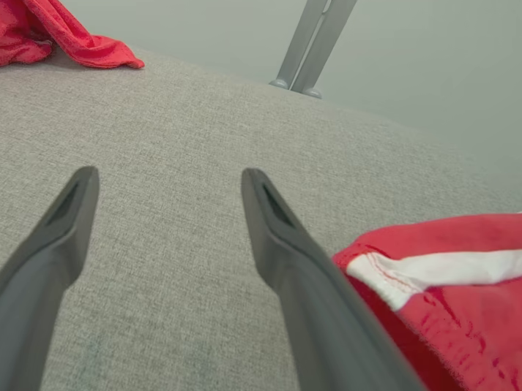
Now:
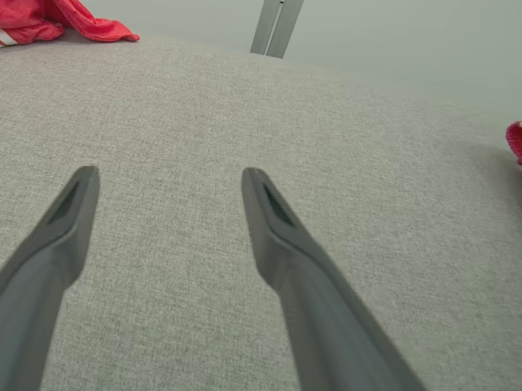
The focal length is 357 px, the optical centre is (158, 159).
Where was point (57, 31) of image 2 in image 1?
[40, 53]
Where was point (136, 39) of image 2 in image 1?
[140, 66]
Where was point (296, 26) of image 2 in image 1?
[333, 50]
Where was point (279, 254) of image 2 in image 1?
on the gripper
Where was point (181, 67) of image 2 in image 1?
[189, 112]
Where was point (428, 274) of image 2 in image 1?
out of view
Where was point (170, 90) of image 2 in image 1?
[170, 149]
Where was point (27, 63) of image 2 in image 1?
out of view
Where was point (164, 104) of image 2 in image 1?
[158, 172]
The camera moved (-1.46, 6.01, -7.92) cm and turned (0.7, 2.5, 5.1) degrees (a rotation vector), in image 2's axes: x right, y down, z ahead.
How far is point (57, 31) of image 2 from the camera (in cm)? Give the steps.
Same point in image 1: (40, 53)
Lens distortion: small
With the camera's turn undone = (40, 53) rotated by (-0.7, -2.5, -5.1) degrees = (14, 68)
Disparity in x = 14 - 57 = -43 px
Pixels from centre = 14 - 158 = -144 px
Depth = (focal length · move right - pixels from centre · move ahead) / disparity = (357 · (-1.46) - (-144) · (-7.92)) / (-43) = (-521.22 - 1140.48) / (-43) = -1661.7 / (-43) = 38.6 cm
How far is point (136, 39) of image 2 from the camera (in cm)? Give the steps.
Same point in image 1: (140, 66)
Lens distortion: small
With the camera's turn undone = (140, 66) rotated by (-0.7, -2.5, -5.1) degrees = (116, 73)
Disparity in y = 73 - 39 = 34 px
Pixels from centre = 73 - 159 = -86 px
Depth = (focal length · move down - pixels from centre · move ahead) / disparity = (357 · 6.01 - (-86) · (-7.92)) / 34 = (2145.57 - 681.12) / 34 = 1464.45 / 34 = 43.1 cm
